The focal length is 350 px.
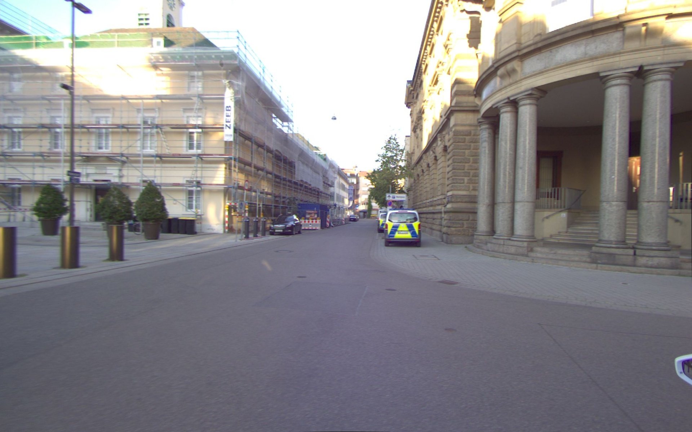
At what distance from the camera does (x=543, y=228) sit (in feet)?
56.5

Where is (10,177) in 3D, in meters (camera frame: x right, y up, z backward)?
(-26.30, 3.08, -27.65)

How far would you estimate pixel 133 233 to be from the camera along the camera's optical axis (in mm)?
21487

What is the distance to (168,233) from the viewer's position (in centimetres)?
2192

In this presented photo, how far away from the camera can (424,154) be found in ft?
102

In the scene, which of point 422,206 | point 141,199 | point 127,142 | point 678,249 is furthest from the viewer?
point 422,206

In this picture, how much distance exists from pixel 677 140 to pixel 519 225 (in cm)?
1043

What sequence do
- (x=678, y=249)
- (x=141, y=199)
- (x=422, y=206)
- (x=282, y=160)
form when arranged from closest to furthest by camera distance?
(x=678, y=249)
(x=141, y=199)
(x=422, y=206)
(x=282, y=160)

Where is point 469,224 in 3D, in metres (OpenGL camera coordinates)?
(6.72, -0.33, -19.83)

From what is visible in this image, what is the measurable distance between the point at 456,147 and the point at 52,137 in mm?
29474

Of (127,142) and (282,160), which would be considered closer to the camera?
(127,142)

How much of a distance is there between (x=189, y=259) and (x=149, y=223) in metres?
10.4

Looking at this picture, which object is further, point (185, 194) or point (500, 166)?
point (185, 194)

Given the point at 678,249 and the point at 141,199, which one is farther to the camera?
the point at 141,199

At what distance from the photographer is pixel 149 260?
10184 mm

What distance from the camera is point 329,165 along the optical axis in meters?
72.4

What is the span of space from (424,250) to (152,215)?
47.2 ft

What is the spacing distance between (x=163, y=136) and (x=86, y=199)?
24.7ft

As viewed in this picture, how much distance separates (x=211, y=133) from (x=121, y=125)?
20.8 ft

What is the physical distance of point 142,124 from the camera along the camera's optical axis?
25206 millimetres

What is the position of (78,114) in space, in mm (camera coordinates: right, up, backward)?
(-19397, 7157, -25419)

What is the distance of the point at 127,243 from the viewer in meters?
15.8

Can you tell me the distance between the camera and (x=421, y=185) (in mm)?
36389
